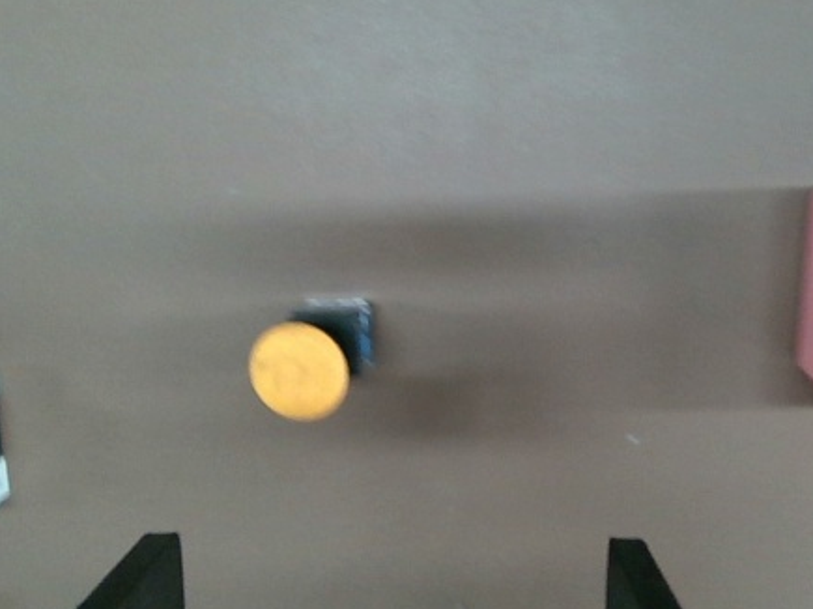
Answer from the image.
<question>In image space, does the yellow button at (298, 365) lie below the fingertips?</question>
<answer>no</answer>
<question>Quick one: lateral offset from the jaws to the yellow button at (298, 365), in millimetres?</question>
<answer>left 48 mm</answer>
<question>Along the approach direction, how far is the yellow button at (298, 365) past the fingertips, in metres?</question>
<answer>approximately 0.128 m</answer>
